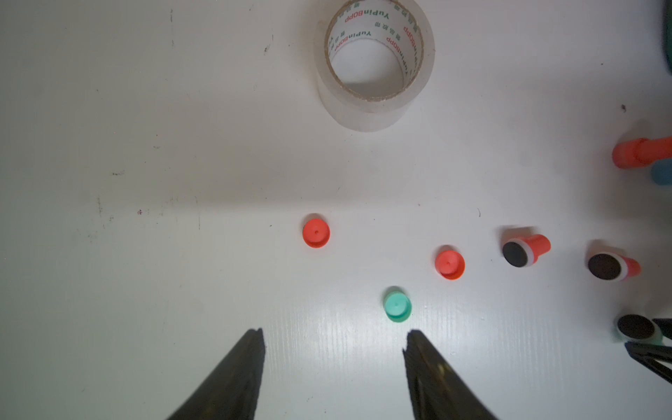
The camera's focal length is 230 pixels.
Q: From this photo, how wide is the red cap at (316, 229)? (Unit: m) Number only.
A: 0.026
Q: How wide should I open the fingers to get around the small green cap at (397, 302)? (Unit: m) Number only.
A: 0.026
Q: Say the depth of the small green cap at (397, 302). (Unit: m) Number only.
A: 0.229
